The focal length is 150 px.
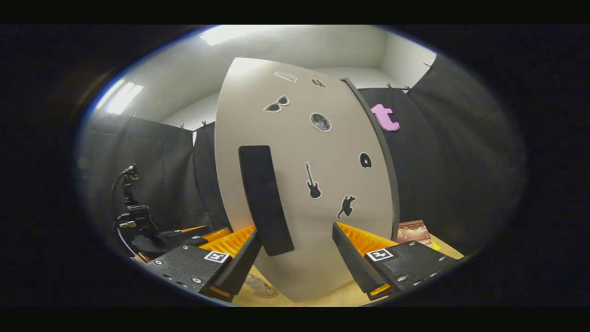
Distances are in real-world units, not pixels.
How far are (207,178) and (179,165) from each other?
0.294 meters

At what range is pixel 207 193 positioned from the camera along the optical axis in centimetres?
100.4

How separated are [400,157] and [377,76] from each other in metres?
1.887

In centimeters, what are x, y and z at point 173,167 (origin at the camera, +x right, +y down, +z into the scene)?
(-101.6, -2.5, 88.8)

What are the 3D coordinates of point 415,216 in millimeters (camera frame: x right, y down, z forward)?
(856, 374, 726)

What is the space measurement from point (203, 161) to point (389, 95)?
1.733 meters

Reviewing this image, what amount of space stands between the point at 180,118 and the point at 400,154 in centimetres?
262.8

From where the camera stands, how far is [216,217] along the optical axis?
988 millimetres

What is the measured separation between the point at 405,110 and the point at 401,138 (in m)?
0.314

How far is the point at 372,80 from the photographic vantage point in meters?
1.632

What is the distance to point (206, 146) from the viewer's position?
1.084 meters

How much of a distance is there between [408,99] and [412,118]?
236 mm

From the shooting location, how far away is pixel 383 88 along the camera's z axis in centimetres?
94.6

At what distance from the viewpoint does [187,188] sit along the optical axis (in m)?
0.934

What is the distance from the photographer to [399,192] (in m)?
0.803

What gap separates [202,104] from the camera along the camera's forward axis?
62.29 inches

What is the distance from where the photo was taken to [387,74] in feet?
5.129

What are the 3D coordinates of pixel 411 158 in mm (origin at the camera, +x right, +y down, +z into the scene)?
(825, -89, 800)

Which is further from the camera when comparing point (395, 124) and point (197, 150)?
point (197, 150)
